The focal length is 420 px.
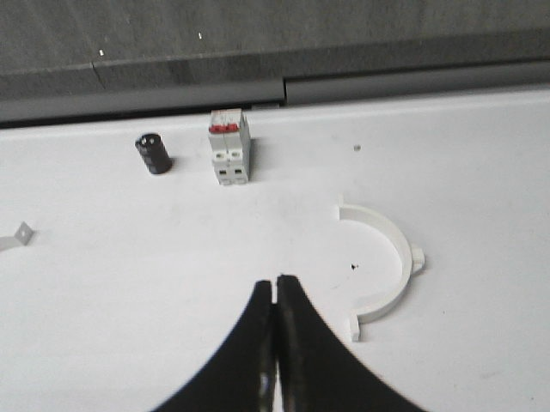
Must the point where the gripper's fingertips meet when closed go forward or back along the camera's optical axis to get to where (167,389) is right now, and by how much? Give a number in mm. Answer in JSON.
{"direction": "forward", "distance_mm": 241}

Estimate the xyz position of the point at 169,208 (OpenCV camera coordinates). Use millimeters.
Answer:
(-117, 14, 485)

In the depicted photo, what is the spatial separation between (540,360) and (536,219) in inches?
5.69

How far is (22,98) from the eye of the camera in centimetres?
56.8

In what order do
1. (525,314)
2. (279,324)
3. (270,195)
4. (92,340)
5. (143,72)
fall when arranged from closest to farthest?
(279,324) < (525,314) < (92,340) < (270,195) < (143,72)

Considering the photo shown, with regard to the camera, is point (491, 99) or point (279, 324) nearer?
point (279, 324)

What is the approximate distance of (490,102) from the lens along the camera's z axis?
54.0 centimetres

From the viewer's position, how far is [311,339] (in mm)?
81

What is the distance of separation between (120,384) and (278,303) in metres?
0.326

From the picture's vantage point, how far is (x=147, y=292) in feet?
1.372

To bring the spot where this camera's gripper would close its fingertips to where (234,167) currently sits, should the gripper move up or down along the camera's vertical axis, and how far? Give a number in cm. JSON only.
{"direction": "up", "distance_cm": 6.4}

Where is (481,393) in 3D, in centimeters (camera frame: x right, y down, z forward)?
(16.1, 15.2, 32.9)

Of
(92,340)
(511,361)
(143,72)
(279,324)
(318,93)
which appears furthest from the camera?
(318,93)

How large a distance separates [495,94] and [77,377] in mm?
568

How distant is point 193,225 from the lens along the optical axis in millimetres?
466

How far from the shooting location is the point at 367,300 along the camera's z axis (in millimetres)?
387

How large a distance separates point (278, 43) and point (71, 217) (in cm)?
31.7

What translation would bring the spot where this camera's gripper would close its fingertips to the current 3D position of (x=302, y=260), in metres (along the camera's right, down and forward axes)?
(0.027, 0.032, 0.305)

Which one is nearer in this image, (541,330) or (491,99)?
(541,330)

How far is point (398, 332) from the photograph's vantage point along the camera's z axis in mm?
365

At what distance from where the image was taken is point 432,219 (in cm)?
43.6

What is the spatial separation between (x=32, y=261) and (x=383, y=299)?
14.34 inches

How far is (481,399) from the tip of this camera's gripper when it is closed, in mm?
289

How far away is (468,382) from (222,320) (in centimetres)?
21.0

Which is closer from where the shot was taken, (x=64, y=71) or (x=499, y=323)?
(x=499, y=323)

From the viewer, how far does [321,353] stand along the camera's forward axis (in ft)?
0.251

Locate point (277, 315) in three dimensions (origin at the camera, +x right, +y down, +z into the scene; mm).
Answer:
(1, 26, 92)
